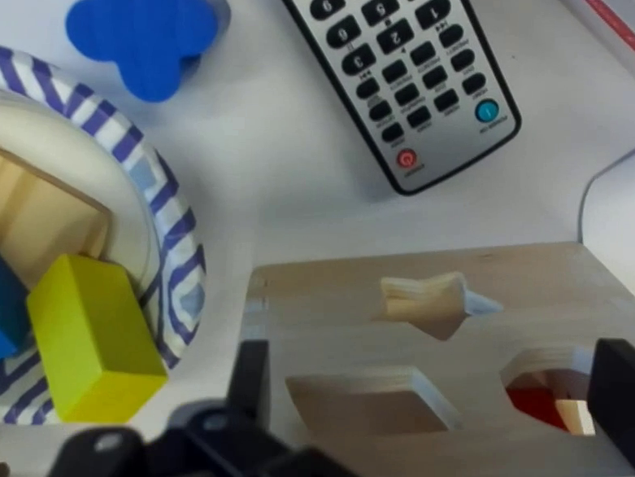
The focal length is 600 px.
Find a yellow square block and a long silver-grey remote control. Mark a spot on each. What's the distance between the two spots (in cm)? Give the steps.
Yellow square block: at (99, 355), depth ≈ 19.8 cm
Long silver-grey remote control: at (402, 51), depth ≈ 19.1 cm
Gap across the image ≈ 14.0 cm
Depth gap = 19.8 - 19.1 = 0.7 cm
Total distance = √(gap across the image² + depth gap²) = √(14.0² + 0.7²) = 14.0 cm
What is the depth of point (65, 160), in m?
0.221
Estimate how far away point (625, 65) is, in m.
0.212
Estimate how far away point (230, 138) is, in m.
0.221
